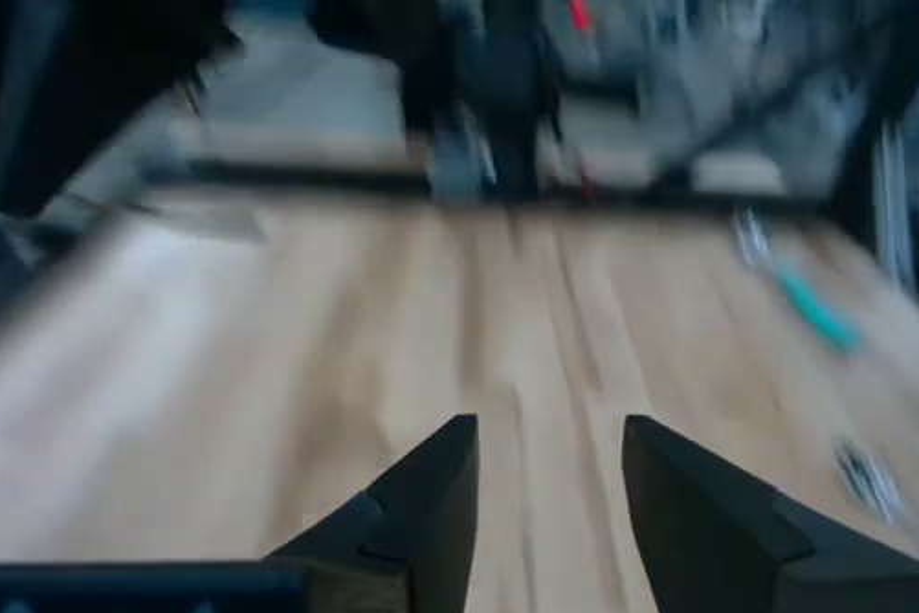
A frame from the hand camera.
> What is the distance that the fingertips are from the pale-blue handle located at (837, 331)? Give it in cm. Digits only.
43.9
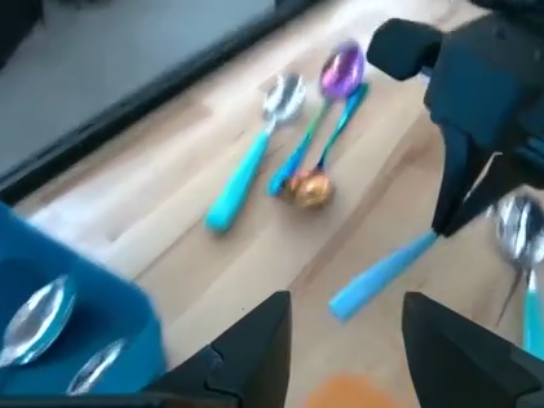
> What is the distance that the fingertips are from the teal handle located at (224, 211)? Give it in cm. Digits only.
23.1
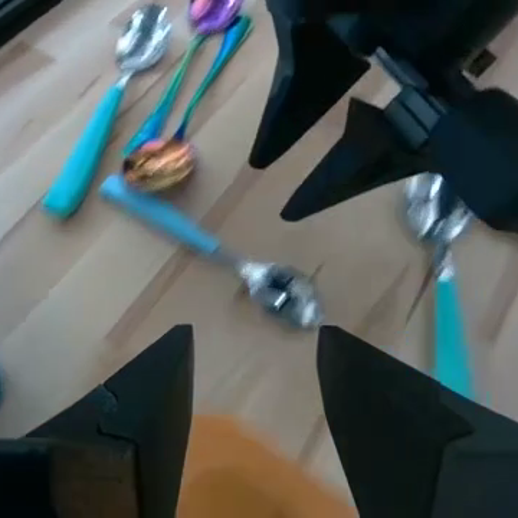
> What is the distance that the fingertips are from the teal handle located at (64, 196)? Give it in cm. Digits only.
21.0
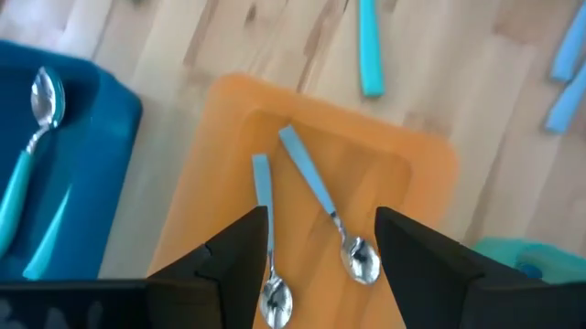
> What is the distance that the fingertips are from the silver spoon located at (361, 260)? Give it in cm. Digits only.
17.0
